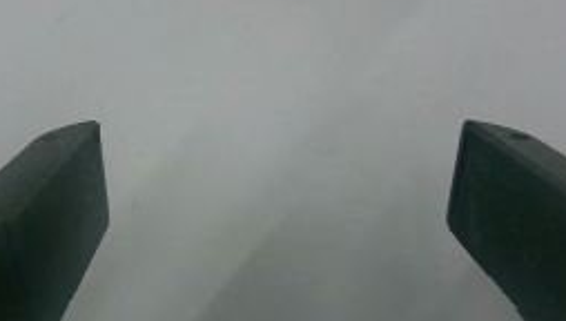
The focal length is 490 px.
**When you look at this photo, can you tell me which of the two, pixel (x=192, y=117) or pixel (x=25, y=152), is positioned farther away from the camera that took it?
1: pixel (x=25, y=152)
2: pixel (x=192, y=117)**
2

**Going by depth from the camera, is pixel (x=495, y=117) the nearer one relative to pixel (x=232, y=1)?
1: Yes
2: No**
1

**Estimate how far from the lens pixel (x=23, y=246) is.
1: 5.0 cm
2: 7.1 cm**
2

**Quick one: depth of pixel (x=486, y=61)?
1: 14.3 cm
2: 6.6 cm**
1

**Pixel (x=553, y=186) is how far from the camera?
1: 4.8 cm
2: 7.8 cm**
2

